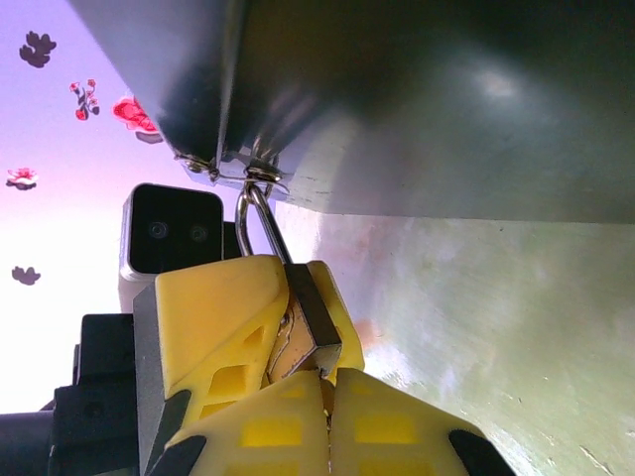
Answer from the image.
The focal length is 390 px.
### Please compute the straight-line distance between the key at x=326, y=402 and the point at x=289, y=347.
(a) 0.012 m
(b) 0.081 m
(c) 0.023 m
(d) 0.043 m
(c) 0.023 m

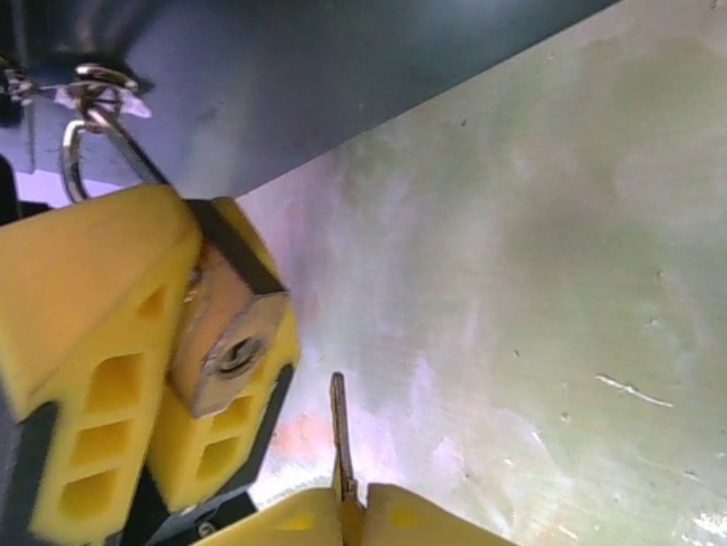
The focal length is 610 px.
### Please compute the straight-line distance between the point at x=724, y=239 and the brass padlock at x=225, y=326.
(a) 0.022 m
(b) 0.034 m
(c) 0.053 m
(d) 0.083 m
(d) 0.083 m

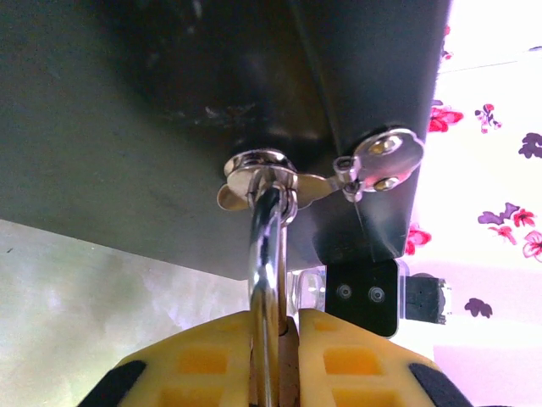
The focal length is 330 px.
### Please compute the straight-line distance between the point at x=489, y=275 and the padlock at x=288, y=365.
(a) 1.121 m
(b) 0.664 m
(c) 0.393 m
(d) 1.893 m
(b) 0.664 m

